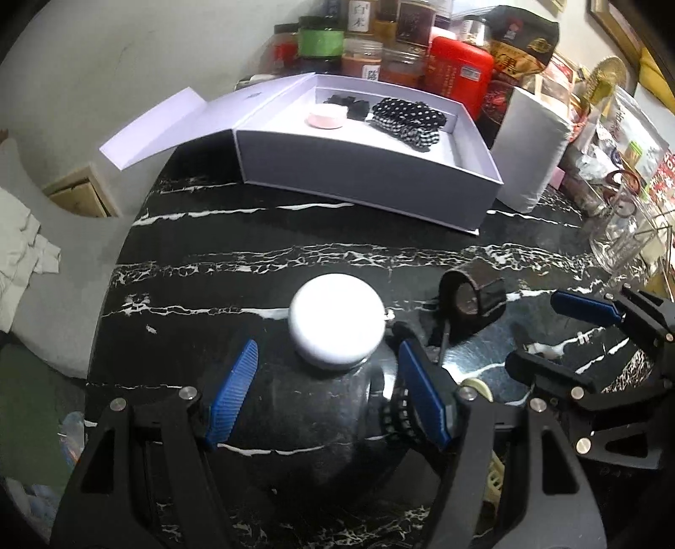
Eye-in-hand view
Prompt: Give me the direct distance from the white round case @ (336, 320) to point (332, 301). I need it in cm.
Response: 1.1 cm

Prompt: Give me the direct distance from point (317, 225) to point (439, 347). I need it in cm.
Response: 12.9 cm

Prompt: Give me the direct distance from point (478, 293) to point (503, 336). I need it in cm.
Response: 6.6 cm

